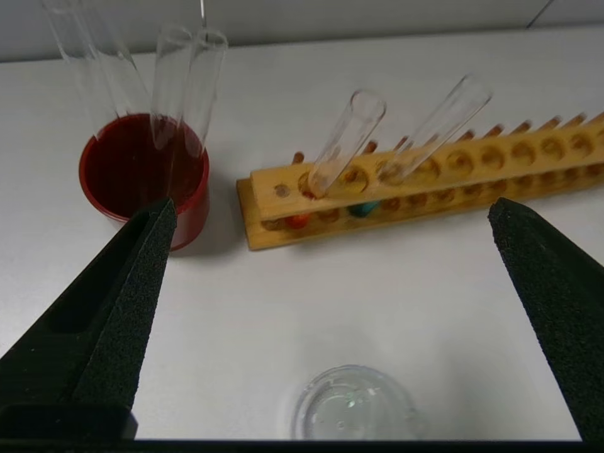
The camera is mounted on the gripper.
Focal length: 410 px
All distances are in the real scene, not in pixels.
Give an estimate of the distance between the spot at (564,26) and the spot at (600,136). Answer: approx 0.254 m
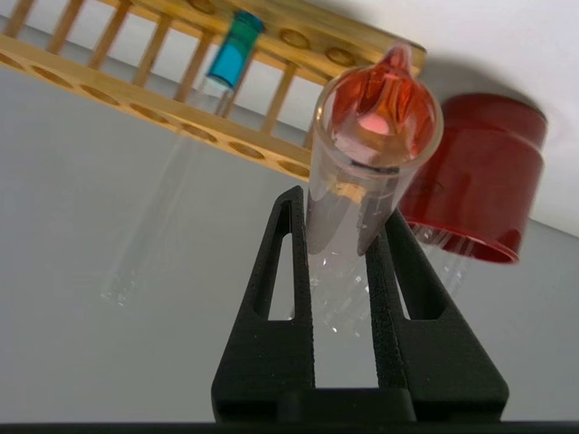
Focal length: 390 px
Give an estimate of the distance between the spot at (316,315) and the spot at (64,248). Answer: approx 0.277 m
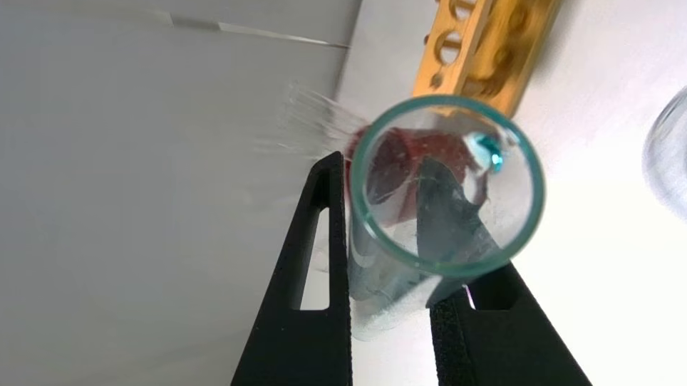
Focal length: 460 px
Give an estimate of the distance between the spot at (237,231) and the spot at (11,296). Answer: approx 0.232 m
